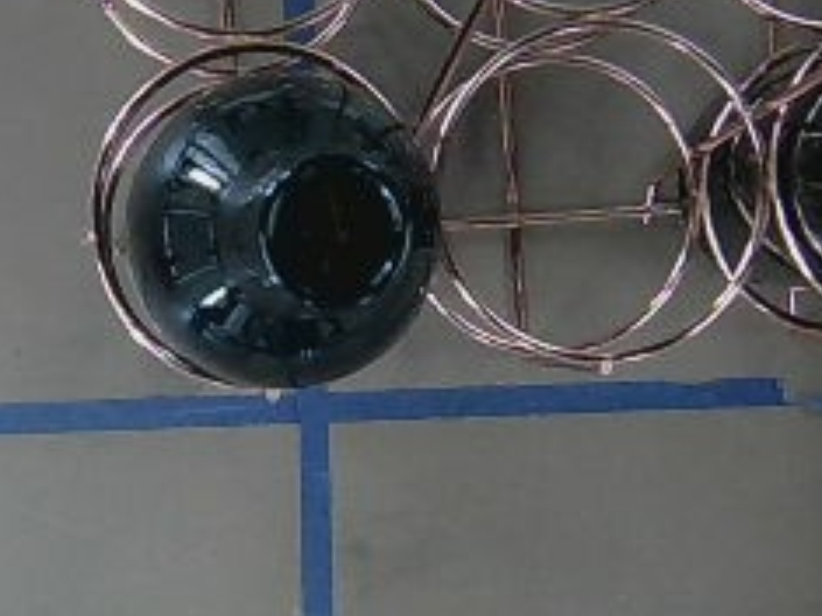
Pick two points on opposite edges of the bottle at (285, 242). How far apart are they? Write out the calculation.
Physical size: about 7.1 cm
Opposite edges: (249, 75), (315, 379)
Size in the image = sqrt((315 - 249)^2 + (379 - 75)^2) = 311 px
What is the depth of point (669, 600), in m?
0.531
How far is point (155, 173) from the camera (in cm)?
36.4
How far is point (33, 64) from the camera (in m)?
0.514
